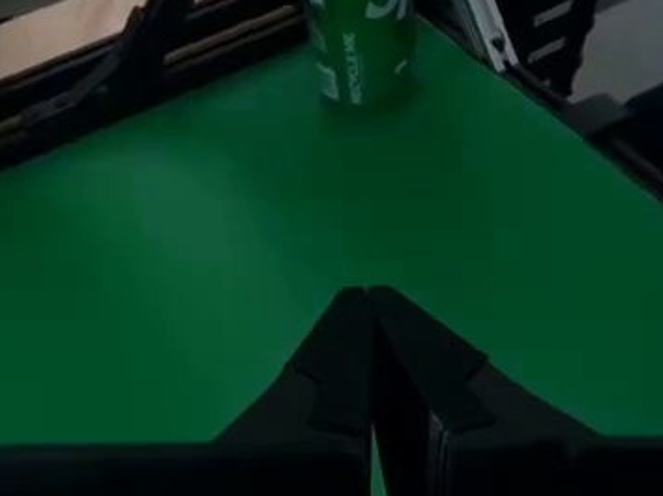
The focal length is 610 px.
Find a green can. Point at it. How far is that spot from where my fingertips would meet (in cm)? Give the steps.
Where the fingertips would meet: pixel (373, 319), depth ≈ 11.0 cm
Green can: pixel (360, 0), depth ≈ 33.0 cm
Ahead = object depth - fingertip depth = 33.0 - 11.0 = 22.0 cm
Right of the fingertips ≈ 1.3 cm
Down from the fingertips ≈ -13.5 cm
Distance = sqrt(ahead^2 + right^2 + down^2) = sqrt(22.0^2 + 1.3^2 + (-13.5)^2) = 25.8 cm
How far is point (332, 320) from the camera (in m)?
0.090
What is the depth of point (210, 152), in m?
0.384
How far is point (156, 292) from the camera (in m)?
0.320
